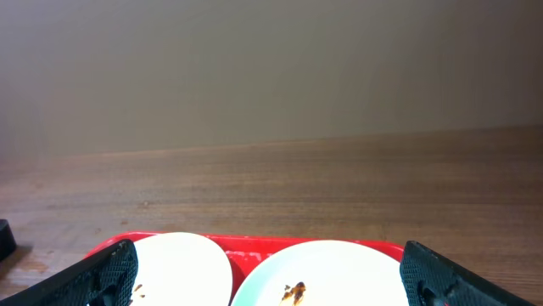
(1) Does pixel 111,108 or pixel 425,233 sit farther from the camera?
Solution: pixel 111,108
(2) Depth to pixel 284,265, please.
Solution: approx. 294 millimeters
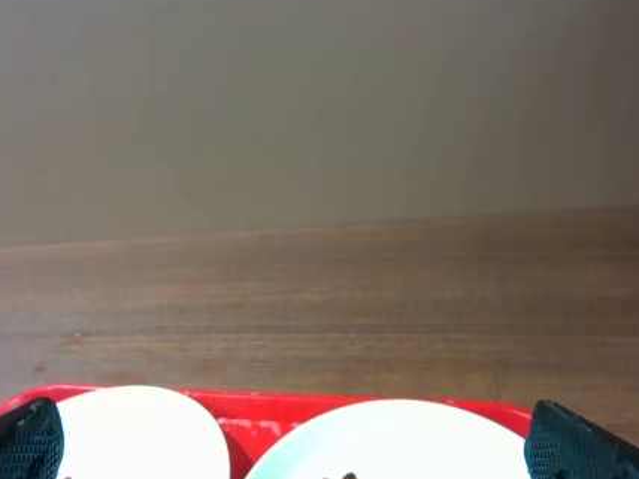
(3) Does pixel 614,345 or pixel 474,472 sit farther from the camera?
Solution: pixel 614,345
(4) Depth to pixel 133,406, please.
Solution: approx. 331 millimeters
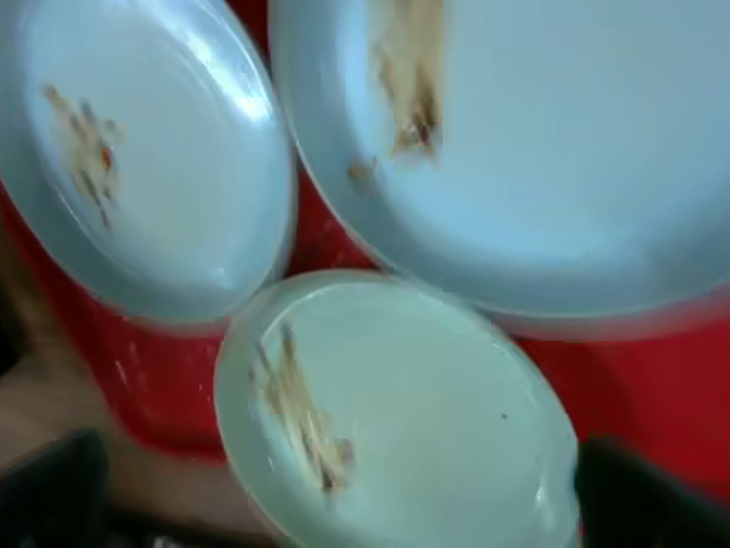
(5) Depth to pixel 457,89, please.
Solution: approx. 170 millimeters
